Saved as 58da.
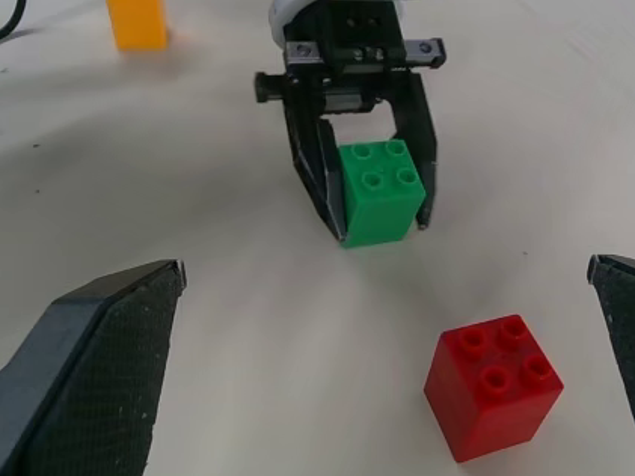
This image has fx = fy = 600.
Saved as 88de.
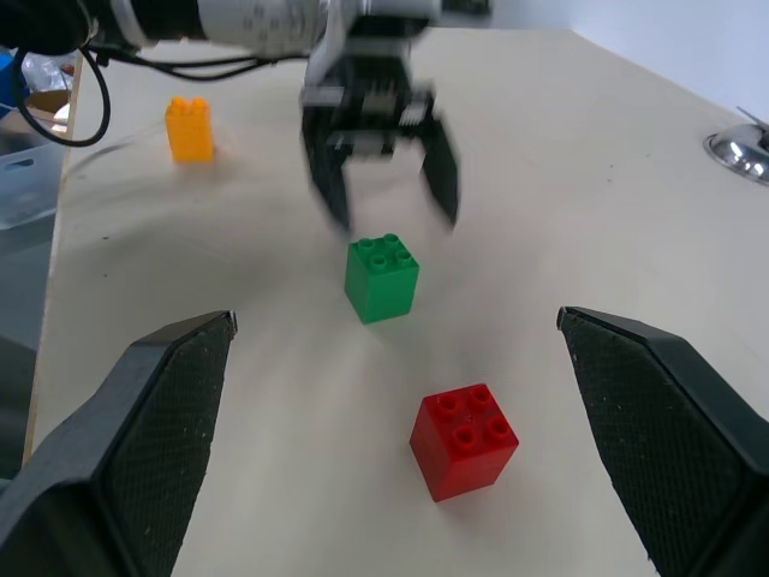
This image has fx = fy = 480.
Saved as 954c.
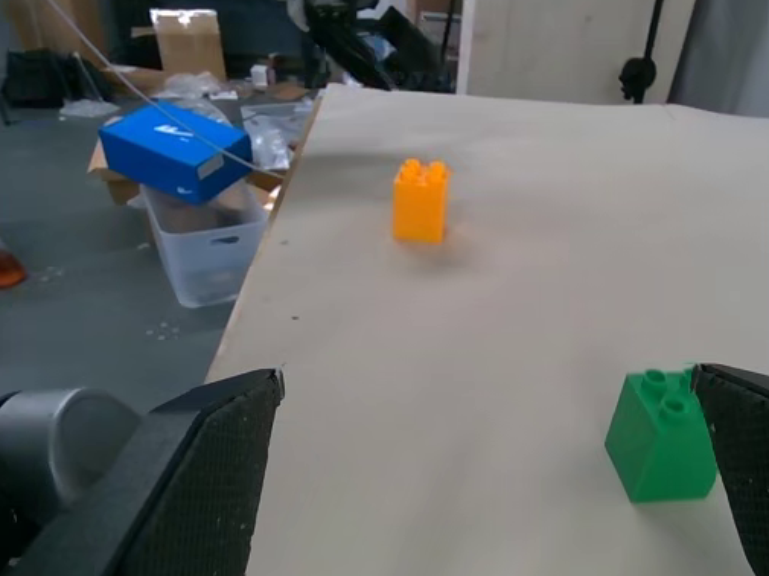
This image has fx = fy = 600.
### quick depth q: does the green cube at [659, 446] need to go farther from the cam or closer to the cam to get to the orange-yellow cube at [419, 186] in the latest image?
Farther

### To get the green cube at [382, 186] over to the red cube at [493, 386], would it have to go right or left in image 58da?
Right

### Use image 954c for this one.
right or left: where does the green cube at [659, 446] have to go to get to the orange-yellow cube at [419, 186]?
Left

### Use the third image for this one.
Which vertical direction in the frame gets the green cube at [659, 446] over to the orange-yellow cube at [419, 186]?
Up

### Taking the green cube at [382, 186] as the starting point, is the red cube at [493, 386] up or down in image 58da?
Down

